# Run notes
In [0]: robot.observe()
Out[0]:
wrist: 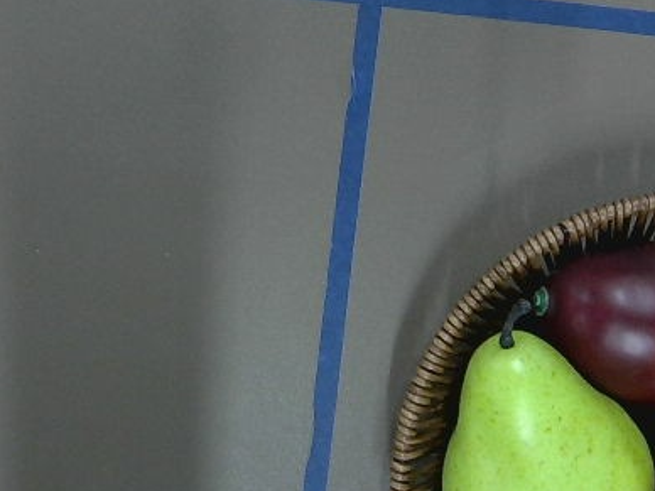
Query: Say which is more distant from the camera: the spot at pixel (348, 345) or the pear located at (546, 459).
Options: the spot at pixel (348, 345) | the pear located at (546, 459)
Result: the spot at pixel (348, 345)
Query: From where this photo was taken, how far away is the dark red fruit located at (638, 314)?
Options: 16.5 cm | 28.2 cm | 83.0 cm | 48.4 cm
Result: 28.2 cm
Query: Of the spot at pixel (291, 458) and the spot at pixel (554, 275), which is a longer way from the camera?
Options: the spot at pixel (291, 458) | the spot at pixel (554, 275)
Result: the spot at pixel (291, 458)
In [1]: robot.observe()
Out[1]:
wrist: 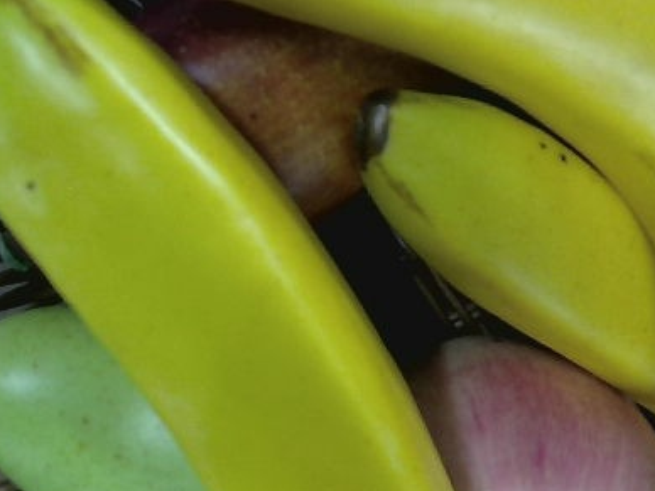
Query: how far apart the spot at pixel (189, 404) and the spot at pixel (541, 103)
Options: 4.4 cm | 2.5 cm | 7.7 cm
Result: 7.7 cm
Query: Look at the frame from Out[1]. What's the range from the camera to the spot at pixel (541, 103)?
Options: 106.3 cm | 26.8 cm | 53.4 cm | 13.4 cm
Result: 13.4 cm
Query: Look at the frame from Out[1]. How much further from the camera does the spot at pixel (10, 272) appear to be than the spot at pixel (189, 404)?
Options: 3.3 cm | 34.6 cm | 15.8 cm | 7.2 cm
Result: 7.2 cm
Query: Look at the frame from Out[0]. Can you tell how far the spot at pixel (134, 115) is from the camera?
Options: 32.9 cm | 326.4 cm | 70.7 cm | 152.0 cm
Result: 32.9 cm
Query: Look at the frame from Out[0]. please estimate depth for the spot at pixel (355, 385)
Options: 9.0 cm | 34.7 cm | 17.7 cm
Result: 34.7 cm
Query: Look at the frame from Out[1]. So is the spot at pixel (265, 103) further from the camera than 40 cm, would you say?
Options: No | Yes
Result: No
